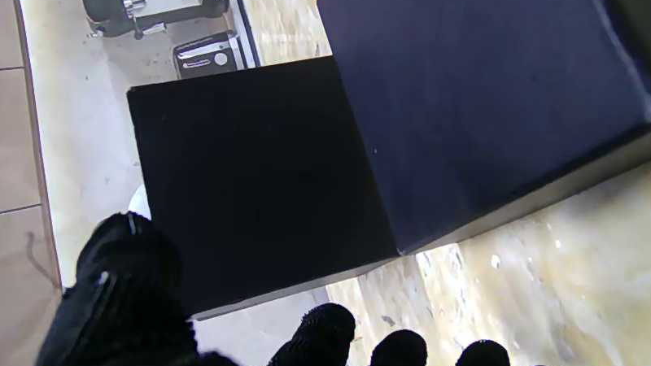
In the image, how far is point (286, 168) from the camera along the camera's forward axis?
0.919 feet

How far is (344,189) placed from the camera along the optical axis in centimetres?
28.2

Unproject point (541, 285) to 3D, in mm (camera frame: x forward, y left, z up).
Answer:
(167, -83, -39)

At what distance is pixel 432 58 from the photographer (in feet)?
0.475

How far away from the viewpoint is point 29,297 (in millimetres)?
517

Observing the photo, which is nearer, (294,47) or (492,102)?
(492,102)

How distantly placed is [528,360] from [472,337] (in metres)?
0.044

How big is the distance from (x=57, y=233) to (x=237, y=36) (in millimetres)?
405

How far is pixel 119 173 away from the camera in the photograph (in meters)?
0.597

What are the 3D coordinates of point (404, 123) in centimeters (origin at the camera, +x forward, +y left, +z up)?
(17.6, -3.2, 2.4)

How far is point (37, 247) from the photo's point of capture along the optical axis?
541 mm

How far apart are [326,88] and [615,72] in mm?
235

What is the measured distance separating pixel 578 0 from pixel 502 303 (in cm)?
14.4

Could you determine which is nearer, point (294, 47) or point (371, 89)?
point (371, 89)

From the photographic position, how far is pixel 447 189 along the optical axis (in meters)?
0.154

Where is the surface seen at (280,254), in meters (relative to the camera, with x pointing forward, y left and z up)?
(0.261, 0.026, -0.043)

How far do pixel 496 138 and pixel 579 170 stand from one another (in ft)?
0.083

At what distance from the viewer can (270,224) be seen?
267mm

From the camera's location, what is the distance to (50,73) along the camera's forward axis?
64.2cm

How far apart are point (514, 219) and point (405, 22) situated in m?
0.083

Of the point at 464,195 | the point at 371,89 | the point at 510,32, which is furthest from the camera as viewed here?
the point at 371,89

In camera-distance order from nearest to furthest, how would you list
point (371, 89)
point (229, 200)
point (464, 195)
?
point (464, 195), point (371, 89), point (229, 200)
